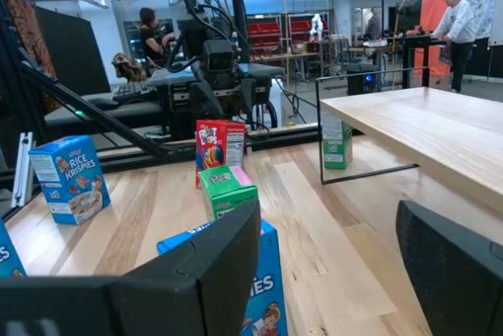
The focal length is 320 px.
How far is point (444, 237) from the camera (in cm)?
7.7
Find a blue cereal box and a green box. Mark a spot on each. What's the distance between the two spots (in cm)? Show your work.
Blue cereal box: at (65, 163), depth ≈ 45.8 cm
Green box: at (230, 189), depth ≈ 29.5 cm
Gap in the image plane ≈ 27.7 cm
Depth gap = 45.8 − 29.5 = 16.3 cm
Total distance = √(gap in the image plane² + depth gap²) = √(27.7² + 16.3²) = 32.1 cm
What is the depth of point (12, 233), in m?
0.441
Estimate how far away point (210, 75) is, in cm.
55.3
